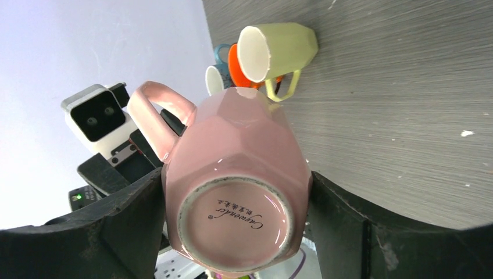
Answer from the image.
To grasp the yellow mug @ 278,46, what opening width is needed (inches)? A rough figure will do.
4

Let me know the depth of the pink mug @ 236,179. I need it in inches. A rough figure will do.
4

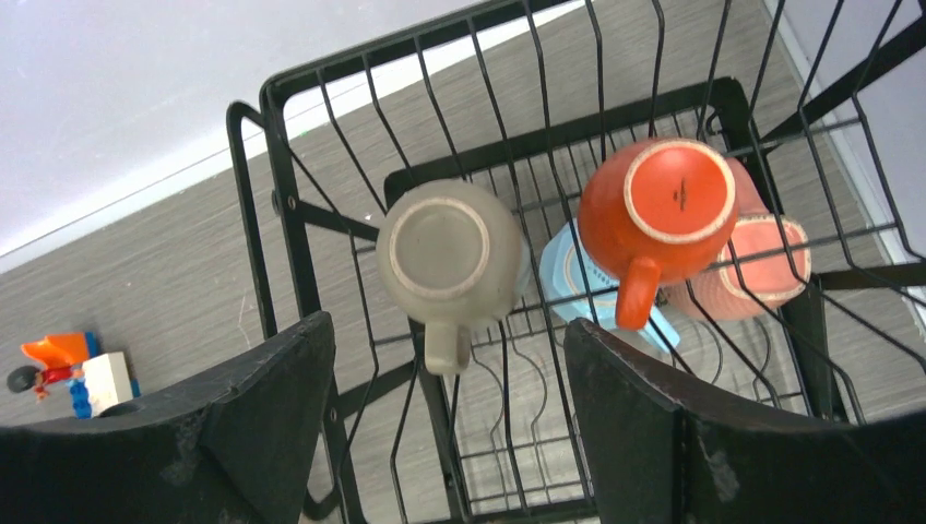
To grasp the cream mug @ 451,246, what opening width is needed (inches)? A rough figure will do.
2

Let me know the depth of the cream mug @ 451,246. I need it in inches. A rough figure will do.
7

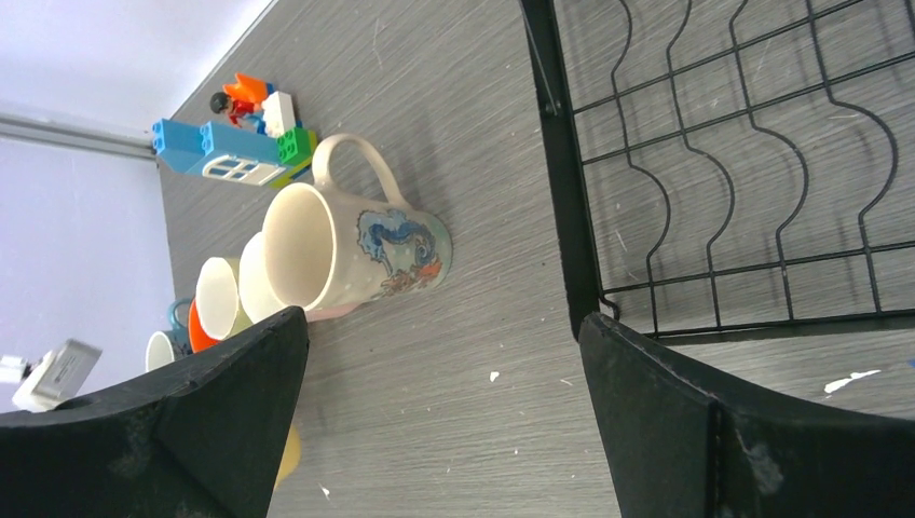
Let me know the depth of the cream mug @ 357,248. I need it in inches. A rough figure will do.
13

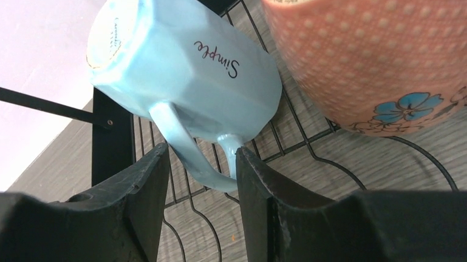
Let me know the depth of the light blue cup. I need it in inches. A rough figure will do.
5

